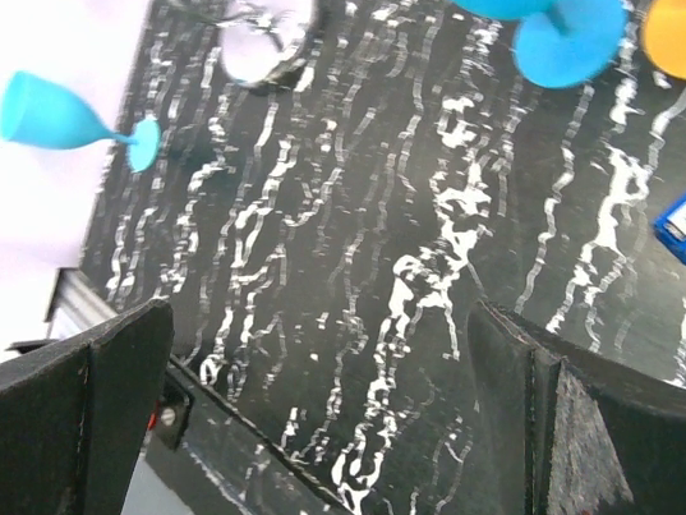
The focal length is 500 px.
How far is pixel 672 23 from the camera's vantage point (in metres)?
0.304

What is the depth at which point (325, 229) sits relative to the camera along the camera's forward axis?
1.543ft

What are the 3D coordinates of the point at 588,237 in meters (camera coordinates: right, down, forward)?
(0.160, -0.013, 0.325)

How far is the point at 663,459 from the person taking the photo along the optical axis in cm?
6.2

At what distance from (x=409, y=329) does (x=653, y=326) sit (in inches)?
6.68

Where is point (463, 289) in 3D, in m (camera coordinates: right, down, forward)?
(0.090, 0.024, 0.376)

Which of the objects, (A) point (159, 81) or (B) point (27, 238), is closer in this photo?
(A) point (159, 81)

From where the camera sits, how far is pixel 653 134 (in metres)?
0.307

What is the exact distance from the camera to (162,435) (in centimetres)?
58.0

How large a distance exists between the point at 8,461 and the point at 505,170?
1.149ft

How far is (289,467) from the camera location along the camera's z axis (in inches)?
18.44

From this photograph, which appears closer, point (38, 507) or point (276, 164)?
point (38, 507)

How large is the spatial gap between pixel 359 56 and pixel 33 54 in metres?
0.500

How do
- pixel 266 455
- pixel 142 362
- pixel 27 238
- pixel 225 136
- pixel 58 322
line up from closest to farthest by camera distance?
pixel 142 362 < pixel 266 455 < pixel 225 136 < pixel 27 238 < pixel 58 322

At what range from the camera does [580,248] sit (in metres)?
0.327

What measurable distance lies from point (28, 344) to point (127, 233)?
0.194 m

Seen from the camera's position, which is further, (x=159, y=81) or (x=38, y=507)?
(x=159, y=81)

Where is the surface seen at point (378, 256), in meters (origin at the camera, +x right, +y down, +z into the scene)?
(0.030, -0.001, 0.428)

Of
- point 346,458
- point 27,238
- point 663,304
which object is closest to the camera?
point 663,304

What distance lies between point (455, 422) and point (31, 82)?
574 mm

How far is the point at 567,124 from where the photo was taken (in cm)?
34.2

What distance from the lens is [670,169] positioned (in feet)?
0.985

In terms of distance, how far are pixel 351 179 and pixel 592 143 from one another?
0.662 ft
